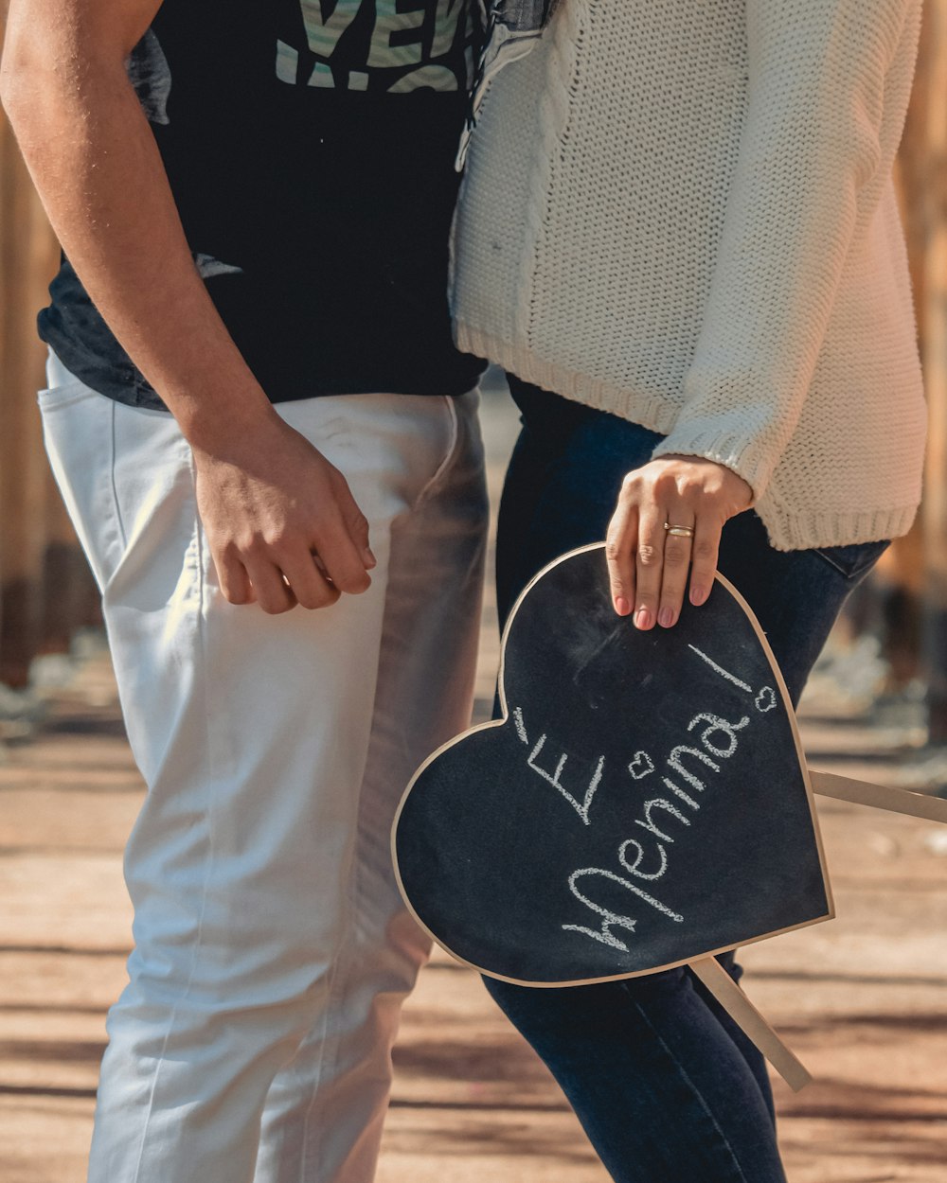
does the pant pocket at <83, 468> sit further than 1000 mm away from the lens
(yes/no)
yes
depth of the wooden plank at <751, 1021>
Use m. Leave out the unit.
1.660
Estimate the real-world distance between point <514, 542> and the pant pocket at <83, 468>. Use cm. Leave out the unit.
34.3
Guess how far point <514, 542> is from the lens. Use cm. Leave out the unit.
181.6
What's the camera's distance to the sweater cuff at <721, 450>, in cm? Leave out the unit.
159.9
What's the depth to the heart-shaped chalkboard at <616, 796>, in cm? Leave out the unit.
167.9
